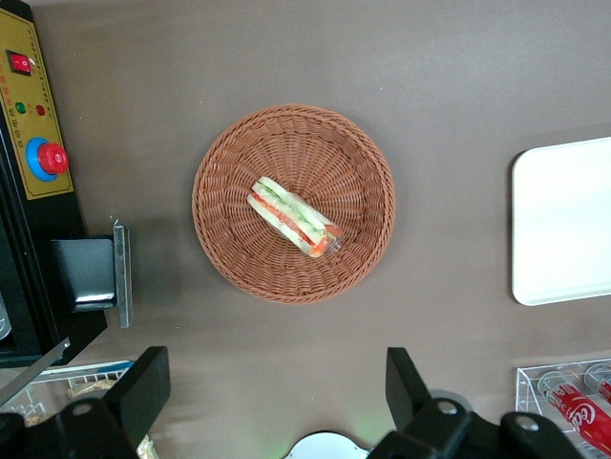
- Where along the depth axis is the spot at pixel (335, 56), counting from the camera in mm?
= 531
- The spot at pixel (508, 389) closer than 1600 millimeters to the lens? Reply YES or NO.
= YES
- Give the 3D distance separating the spot at pixel (356, 178) and the spot at pixel (40, 381). Report lengths in mm.
= 664
